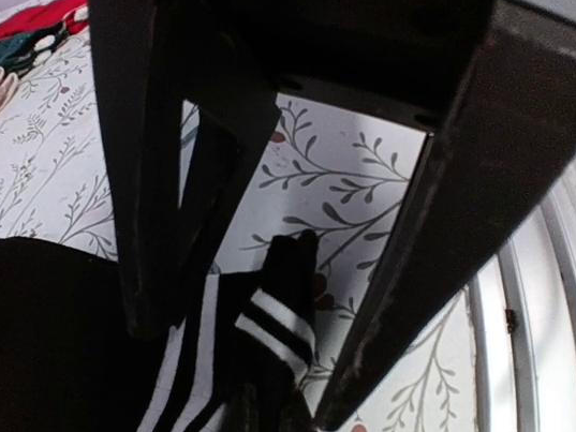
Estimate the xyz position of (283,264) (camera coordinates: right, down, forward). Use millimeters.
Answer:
(-1, 15, 112)

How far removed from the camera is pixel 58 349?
0.339ft

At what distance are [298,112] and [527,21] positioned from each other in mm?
147

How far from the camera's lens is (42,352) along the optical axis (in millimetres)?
102

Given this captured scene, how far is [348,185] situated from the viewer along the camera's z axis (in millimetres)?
146

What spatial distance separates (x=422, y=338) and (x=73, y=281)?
125 millimetres

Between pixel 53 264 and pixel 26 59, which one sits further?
pixel 26 59

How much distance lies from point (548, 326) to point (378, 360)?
95 millimetres

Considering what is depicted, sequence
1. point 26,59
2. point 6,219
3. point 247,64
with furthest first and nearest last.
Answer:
point 26,59 > point 6,219 > point 247,64

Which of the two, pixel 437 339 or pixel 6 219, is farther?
pixel 6 219

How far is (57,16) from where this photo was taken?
0.957 feet

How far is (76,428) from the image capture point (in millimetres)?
89

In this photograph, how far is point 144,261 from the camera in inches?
2.64

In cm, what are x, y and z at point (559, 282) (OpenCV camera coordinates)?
(10.5, 2.5, 11.3)

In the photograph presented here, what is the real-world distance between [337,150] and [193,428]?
12.2 centimetres

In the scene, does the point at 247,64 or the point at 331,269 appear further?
the point at 331,269

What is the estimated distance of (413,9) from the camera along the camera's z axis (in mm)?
46

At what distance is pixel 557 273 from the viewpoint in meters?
0.115

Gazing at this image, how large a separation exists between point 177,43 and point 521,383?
5.28 inches

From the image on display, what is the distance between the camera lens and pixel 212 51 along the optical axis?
68mm

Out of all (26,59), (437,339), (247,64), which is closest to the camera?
(247,64)

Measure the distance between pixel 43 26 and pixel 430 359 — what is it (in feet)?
1.393

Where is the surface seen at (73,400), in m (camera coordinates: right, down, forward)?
(-0.069, 0.060, 0.094)
